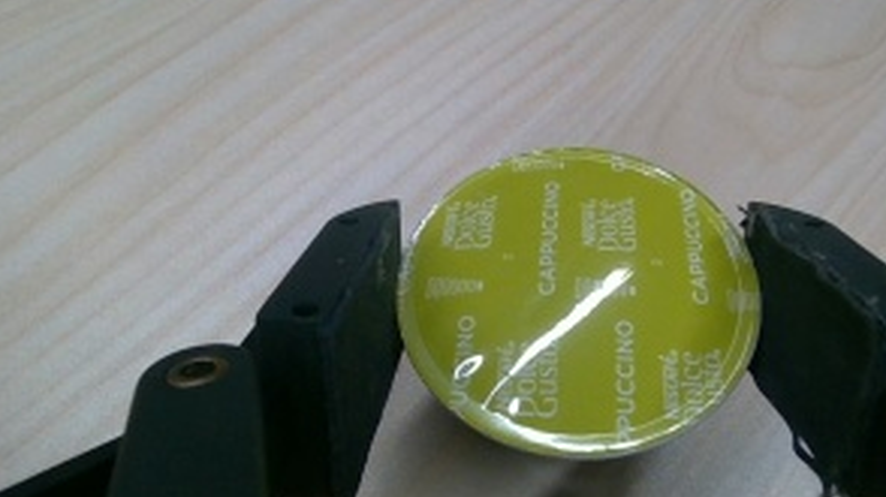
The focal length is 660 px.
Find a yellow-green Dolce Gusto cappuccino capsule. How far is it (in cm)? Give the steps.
Location: (580, 287)
Edge pixels: (399, 302), (757, 302)
Apparent size = 757 − 399 = 358 px
True size ≈ 4.5 cm
Depth = focal length × true size / apparent size = 660 × 4.5 / 358 = 8.3 cm
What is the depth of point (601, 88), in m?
0.166
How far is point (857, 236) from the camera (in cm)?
15.0
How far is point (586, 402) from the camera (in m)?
0.073
